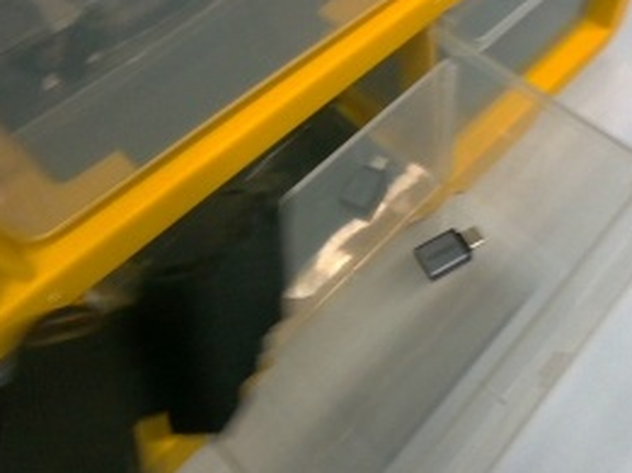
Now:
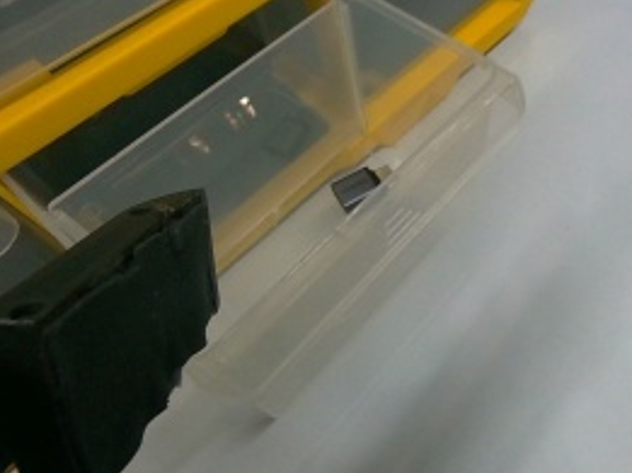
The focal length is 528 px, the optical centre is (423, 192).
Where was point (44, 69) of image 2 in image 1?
[135, 172]
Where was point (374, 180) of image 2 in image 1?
[462, 246]
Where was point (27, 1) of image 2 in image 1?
[123, 101]
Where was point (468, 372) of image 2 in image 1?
[563, 461]
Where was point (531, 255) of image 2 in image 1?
[625, 325]
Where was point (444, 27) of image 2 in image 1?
[529, 62]
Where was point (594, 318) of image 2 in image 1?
out of view
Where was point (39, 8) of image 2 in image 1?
[135, 107]
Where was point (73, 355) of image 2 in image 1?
on the gripper
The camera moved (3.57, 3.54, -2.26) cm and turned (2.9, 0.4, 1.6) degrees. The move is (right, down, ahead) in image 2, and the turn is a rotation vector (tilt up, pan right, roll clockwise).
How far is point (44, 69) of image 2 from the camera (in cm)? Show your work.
In image 1: (135, 172)
Lens distortion: small
Corrected for the turn = (135, 172) rotated by (-2.9, -0.4, -1.6) degrees = (130, 207)
Parallax in y = 207 − 69 = 138 px
Pixels from centre = 207 − 192 = 15 px
Depth = (focal length × move down − pixels from centre × move ahead) / parallax = (528 × 3.54 − 15 × (-2.26)) / 138 = (1869.12 − (-33.9)) / 138 = 1903.02 / 138 = 13.8 cm
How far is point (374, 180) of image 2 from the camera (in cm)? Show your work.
In image 1: (462, 246)
Lens distortion: small
Corrected for the turn = (462, 246) rotated by (-2.9, -0.4, -1.6) degrees = (460, 272)
Parallax in y = 272 − 180 = 92 px
Pixels from centre = 272 − 192 = 80 px
Depth = (focal length × move down − pixels from centre × move ahead) / parallax = (528 × 3.54 − 80 × (-2.26)) / 92 = (1869.12 − (-180.8)) / 92 = 2049.92 / 92 = 22.3 cm
